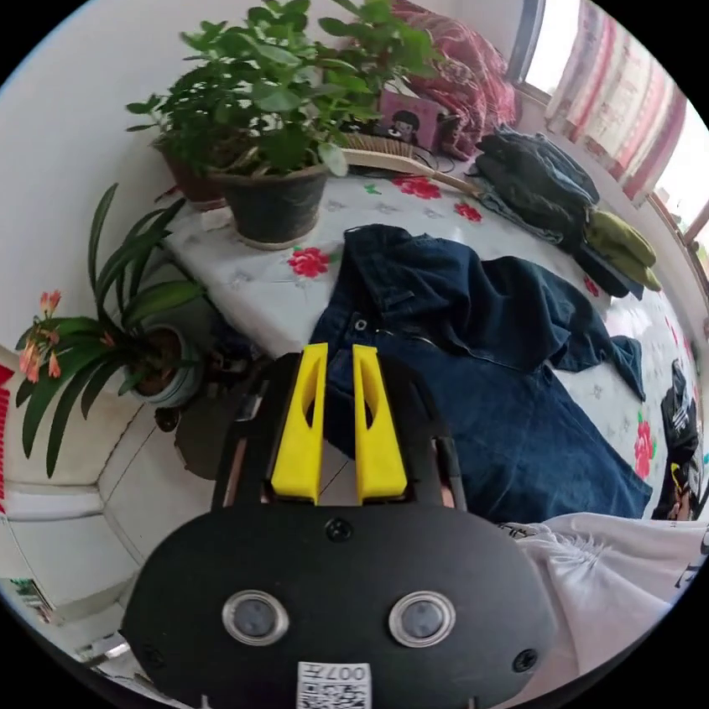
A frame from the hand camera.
the spot at pixel (437, 307) depth from viewpoint - 0.34 metres.
the spot at pixel (180, 507) observed depth - 0.82 metres.
the spot at pixel (334, 252) distance from lens - 0.45 metres.
the spot at pixel (314, 283) camera depth - 0.41 metres.
the spot at pixel (518, 245) camera depth - 0.52 metres.
estimated depth of the spot at pixel (314, 289) - 0.40 metres.
